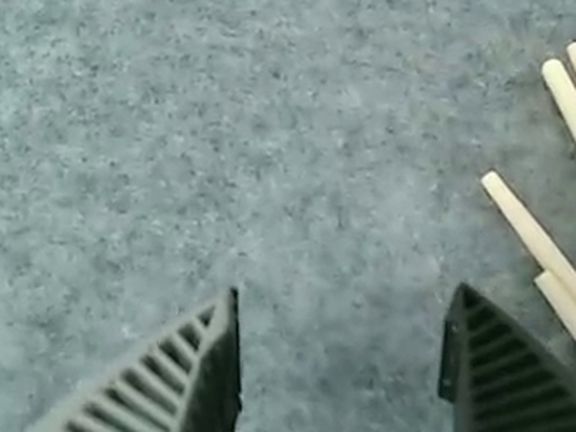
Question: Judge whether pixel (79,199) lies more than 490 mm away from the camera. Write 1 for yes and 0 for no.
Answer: 0

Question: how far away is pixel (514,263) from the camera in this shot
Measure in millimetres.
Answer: 190 mm

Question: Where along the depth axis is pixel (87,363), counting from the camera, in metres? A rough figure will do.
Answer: 0.19 m

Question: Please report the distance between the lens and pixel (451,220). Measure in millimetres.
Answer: 195 mm

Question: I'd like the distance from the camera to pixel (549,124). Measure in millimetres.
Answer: 203 mm

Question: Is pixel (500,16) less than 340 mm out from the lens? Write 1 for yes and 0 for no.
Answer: 1

